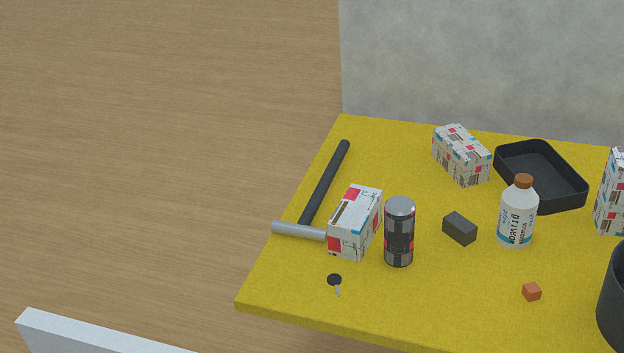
Prompt: I need to know which of the can at pixel column 399, row 231 and the hammer at pixel column 313, row 203 is farther from the camera.
Response: The hammer.

Prompt: How much distance separates the camera from the spot at column 300, row 317?
Response: About 3.3 feet.

Prompt: Looking at this photo, is the spot at column 422, row 200 farther from the camera than the bottle at pixel column 517, row 213? Answer yes or no.
Response: Yes.

Prompt: between the spot at column 491, row 182 and the box at pixel column 355, row 222 which is further from camera
Response: The spot at column 491, row 182.

Prompt: Quick sanity check: the spot at column 447, row 9 more than 8 feet out from the camera? Answer yes or no.
Response: No.

